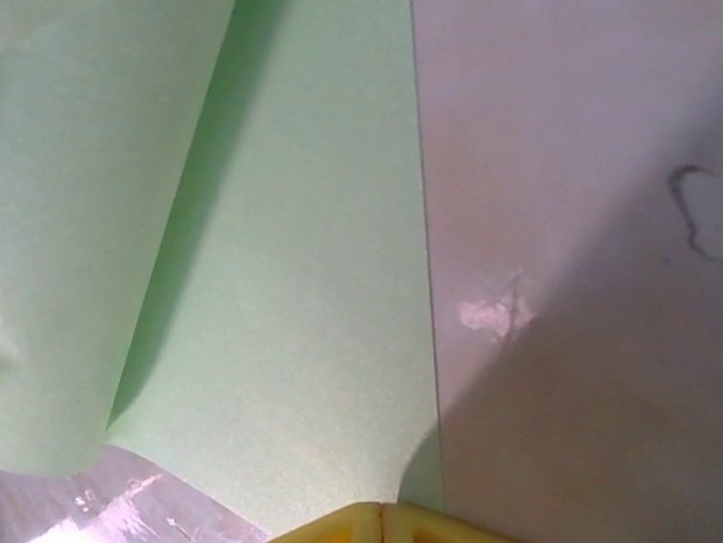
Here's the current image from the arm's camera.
Seen from the camera, the sheet at <294, 254> lies at a depth of 0.09 m.
The z-distance from the camera to the surface at <276, 323> is 0.09 m.
Looking through the camera, the surface at <428, 390> is about 0.08 m away.
Depth-wise, of the surface at <548, 94> and the surface at <405, 371>, the nearer is the surface at <548, 94>.
